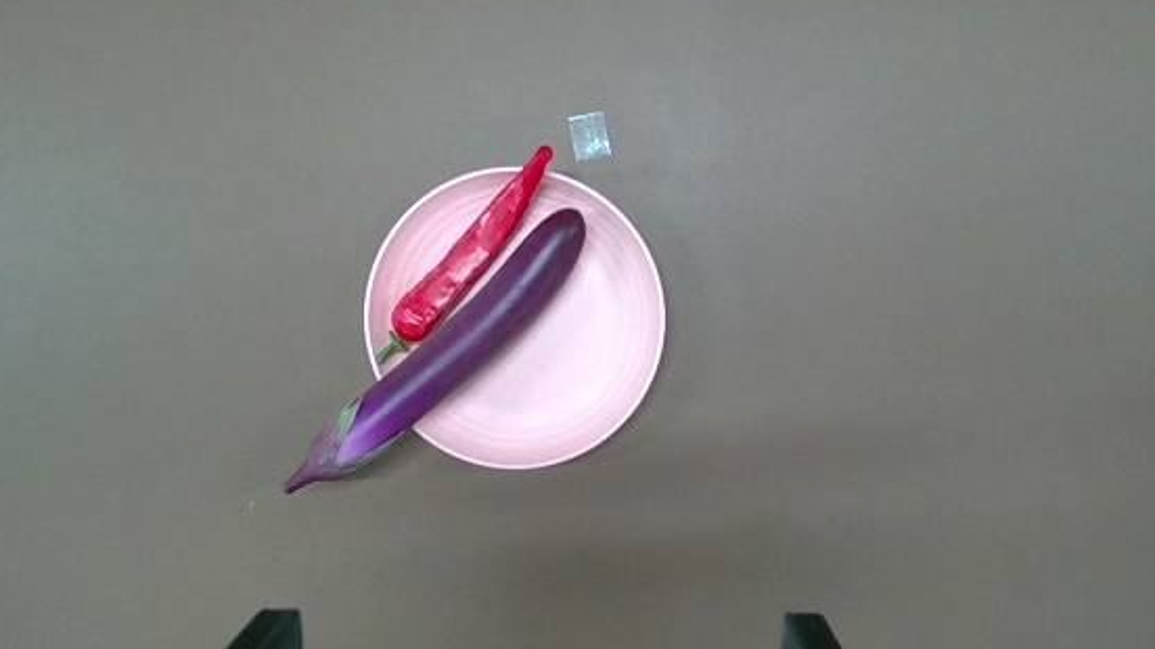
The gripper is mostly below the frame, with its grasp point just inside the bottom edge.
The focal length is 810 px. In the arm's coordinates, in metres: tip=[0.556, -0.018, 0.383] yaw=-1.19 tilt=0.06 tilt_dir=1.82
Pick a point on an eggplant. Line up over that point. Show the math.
Eggplant: at (513, 298)
Spot straight below the gripper: (613, 370)
Offset right in the image ≈ -0.059 m
Offset up in the image ≈ 0.051 m
Image right, in the arm's axes = (cos(yaw), sin(yaw)) = (cos(-1.19), sin(-1.19)) = (0.372, -0.928)
Image up, in the arm's axes = (-sin(yaw), cos(yaw)) = (0.928, 0.372)
Move = offset right × image right + offset up × image up = -0.059 × (0.372, -0.928) + 0.051 × (0.928, 0.372) = (0.025, 0.074) m
New position = tip + move = (0.556, -0.018) + (0.025, 0.074) = (0.581, 0.056) m
Length of the move = √(0.025² + 0.074²) = 0.078 m
Lined up already (within 0.02 m)? 0.078 ≥ 0.02, so no
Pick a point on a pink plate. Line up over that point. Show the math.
Pink plate: at (574, 377)
Spot straight below the gripper: (613, 370)
Offset right in the image ≈ -0.027 m
Offset up in the image ≈ -0.004 m
Image right, in the arm's axes = (cos(yaw), sin(yaw)) = (cos(-1.19), sin(-1.19)) = (0.372, -0.928)
Image up, in the arm's axes = (-sin(yaw), cos(yaw)) = (0.928, 0.372)
Move = offset right × image right + offset up × image up = -0.027 × (0.372, -0.928) + (-0.004) × (0.928, 0.372) = (-0.014, 0.024) m
New position = tip + move = (0.556, -0.018) + (-0.014, 0.024) = (0.542, 0.006) m
Length of the move = √((-0.014)² + 0.024²) = 0.028 m
Lined up already (within 0.02 m)? 0.028 ≥ 0.02, so no
